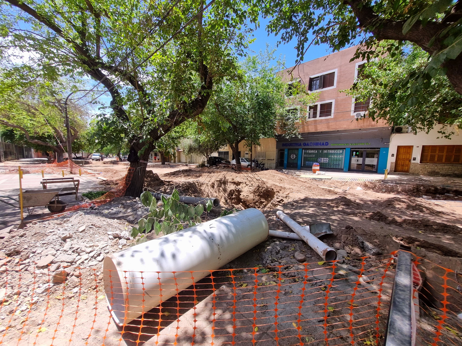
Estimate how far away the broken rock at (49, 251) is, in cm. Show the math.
Endpoints: (41, 252), (56, 252)
Real size: about 25.3 cm
Apparent size = 56 - 41 = 15 px
Focal length: about 180 px
Depth = focal length * real size / apparent size = 180 * 25.3 / 15 = 303.6 cm
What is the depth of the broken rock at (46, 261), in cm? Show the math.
Endpoints: (36, 266), (54, 257)
Real size: about 33.0 cm
Apparent size = sqrt((54 - 36)^2 + (266 - 257)^2) = 20 px
Depth = focal length * real size / apparent size = 180 * 33.0 / 20 = 297.0 cm
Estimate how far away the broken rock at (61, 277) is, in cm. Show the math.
Endpoints: (52, 276), (66, 276)
Real size: about 21.1 cm
Apparent size = 66 - 52 = 14 px
Depth = focal length * real size / apparent size = 180 * 21.1 / 14 = 271.3 cm
